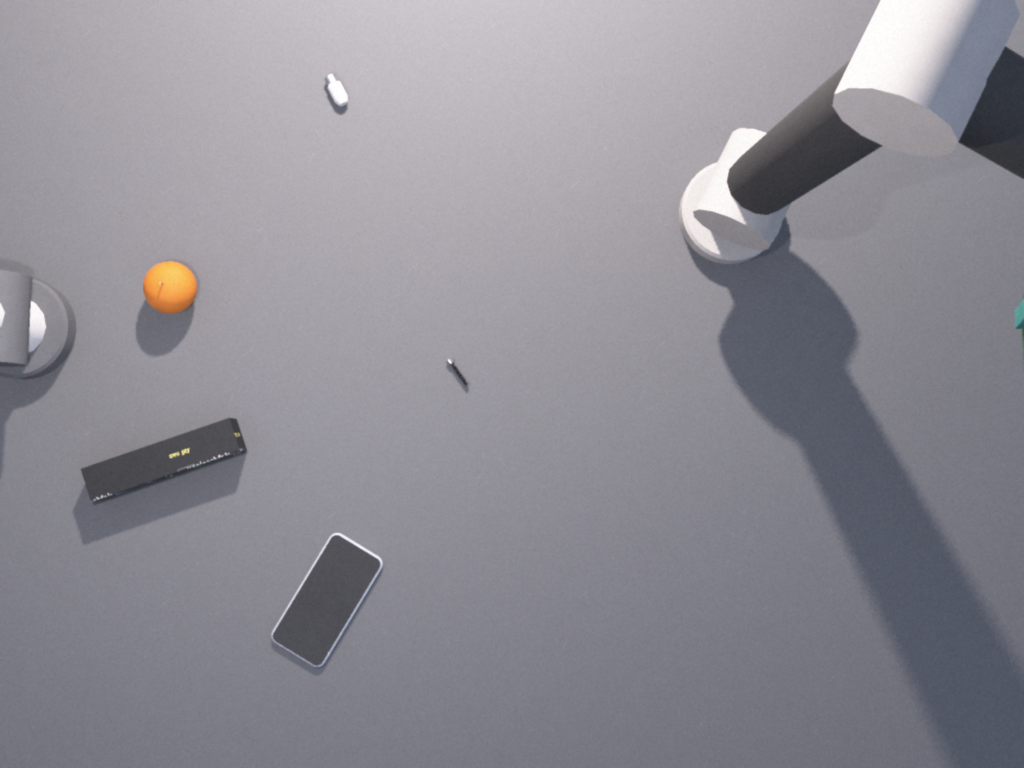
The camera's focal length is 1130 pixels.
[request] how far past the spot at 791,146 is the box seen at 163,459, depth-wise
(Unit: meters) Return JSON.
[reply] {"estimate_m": 0.35}
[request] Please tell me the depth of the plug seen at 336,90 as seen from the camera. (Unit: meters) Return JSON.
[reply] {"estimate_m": 1.48}
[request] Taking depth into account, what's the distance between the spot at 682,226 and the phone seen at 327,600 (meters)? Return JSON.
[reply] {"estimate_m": 0.66}
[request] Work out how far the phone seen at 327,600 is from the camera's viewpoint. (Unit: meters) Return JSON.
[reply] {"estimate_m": 1.44}
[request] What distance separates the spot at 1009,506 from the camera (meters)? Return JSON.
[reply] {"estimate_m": 1.46}
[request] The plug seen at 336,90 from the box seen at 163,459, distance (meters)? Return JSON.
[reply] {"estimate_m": 0.53}
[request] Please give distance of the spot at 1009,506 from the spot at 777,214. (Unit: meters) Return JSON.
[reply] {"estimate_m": 0.51}
